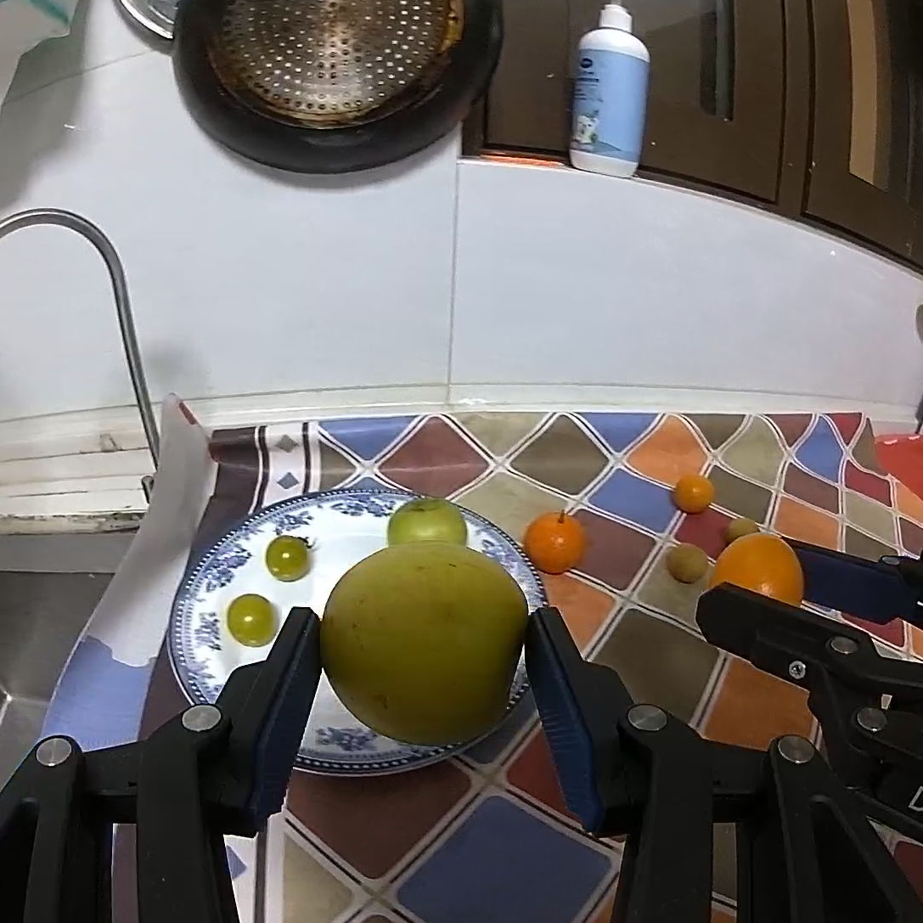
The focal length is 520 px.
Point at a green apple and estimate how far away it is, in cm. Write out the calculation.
Pixel: (421, 520)
Opposite edges: (389, 521), (464, 521)
Apparent span = 464 - 389 = 75 px
True span ≈ 4.5 cm
Depth = focal length × true span / apparent span = 520 × 4.5 / 75 = 31.2 cm
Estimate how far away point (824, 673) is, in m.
0.09
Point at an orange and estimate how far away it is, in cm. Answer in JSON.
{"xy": [756, 562], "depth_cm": 13.4}
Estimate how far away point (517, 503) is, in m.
0.40
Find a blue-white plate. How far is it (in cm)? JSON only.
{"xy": [346, 524], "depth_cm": 36.3}
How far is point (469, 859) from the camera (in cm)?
18.1
